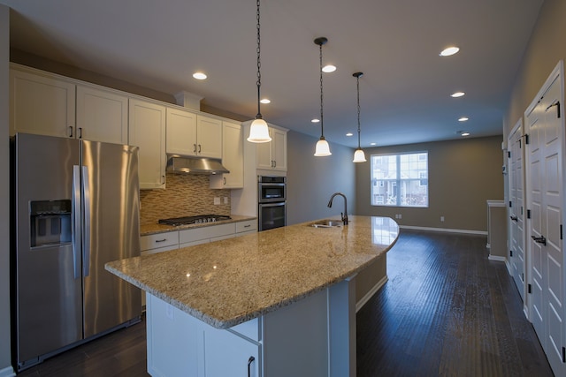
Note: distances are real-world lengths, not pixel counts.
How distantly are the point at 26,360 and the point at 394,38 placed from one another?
3894mm

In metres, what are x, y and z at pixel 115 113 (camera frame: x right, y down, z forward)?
(-1.73, -0.78, 2.78)

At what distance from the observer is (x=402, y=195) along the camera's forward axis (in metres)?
8.27

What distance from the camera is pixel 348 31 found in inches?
86.9

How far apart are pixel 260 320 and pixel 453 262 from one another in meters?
4.63

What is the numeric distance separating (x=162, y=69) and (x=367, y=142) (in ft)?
20.0

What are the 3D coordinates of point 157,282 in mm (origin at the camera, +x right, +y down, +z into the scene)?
(-579, 434, 1248)

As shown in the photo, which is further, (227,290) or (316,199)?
(316,199)

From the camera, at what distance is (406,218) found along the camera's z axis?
26.8 feet

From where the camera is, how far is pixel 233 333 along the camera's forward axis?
1.25 meters

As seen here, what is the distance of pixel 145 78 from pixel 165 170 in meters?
1.07

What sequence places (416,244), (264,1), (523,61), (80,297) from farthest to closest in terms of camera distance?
(416,244) → (523,61) → (80,297) → (264,1)

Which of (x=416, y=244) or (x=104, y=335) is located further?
(x=416, y=244)

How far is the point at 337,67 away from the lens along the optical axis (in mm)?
2857

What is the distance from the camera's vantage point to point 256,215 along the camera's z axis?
407 cm

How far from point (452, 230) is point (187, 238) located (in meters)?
7.30

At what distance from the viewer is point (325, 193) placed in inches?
286

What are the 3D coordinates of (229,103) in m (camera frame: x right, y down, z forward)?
(-0.80, -1.26, 4.01)

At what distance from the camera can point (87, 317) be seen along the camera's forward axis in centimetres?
232

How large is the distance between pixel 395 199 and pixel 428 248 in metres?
2.93

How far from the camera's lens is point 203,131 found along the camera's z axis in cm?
363

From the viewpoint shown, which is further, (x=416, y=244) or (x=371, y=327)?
(x=416, y=244)

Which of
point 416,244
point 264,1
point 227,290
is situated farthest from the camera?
point 416,244
